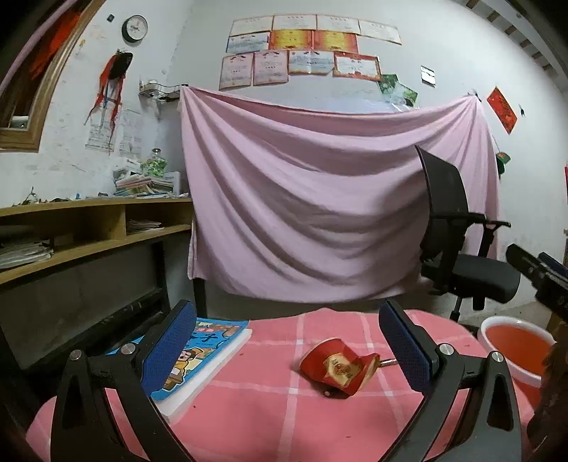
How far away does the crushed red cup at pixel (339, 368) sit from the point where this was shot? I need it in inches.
Maybe 7.5 inches.
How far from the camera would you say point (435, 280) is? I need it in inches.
Looks like 25.4 inches.
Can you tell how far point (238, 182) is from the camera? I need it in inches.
Looks like 39.1 inches.
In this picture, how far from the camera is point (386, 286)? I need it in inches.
Its depth is about 40.0 inches.
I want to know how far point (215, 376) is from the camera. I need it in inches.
It's 8.1 inches away.
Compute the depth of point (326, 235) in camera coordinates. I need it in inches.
Estimated at 39.6 inches.
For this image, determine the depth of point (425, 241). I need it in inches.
Maybe 28.6 inches.
